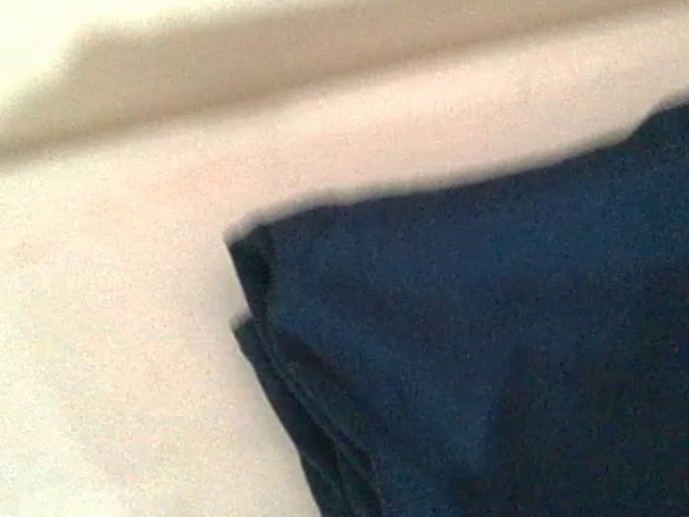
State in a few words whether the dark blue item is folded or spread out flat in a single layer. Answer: Folded in layers
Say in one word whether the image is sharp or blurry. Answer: Blurry
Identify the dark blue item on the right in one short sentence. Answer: It is a piece of dark blue fabric, possibly a garment.
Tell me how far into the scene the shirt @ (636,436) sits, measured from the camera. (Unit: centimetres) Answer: 23.2
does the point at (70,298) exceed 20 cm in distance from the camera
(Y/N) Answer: Y.
